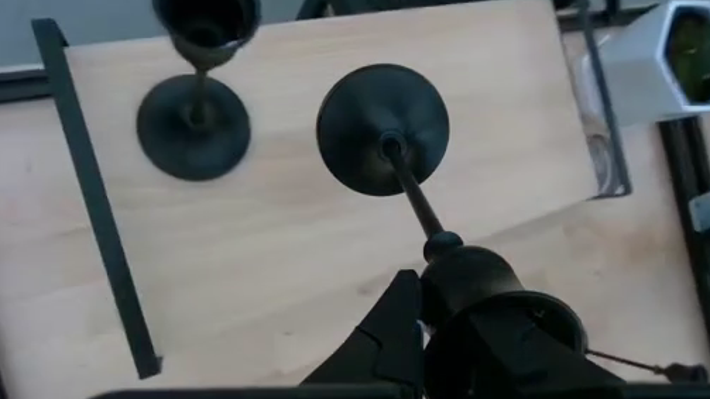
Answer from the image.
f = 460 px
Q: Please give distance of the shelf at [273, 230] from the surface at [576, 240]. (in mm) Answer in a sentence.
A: The 3D distance between the shelf at [273, 230] and the surface at [576, 240] comes to 460 mm.
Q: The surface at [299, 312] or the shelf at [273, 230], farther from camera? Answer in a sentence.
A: From the camera's viewpoint, the farther of the surface at [299, 312] and the shelf at [273, 230] is the surface at [299, 312].
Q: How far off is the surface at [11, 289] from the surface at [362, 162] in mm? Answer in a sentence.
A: The Euclidean distance from the surface at [362, 162] to the surface at [11, 289] measures 344 mm.
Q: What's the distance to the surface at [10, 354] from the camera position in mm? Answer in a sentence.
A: The image puts the surface at [10, 354] at a depth of 379 mm.
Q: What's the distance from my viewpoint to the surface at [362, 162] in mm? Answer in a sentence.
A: The surface at [362, 162] has a depth from the camera of 206 mm.
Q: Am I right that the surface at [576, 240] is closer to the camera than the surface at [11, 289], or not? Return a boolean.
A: False
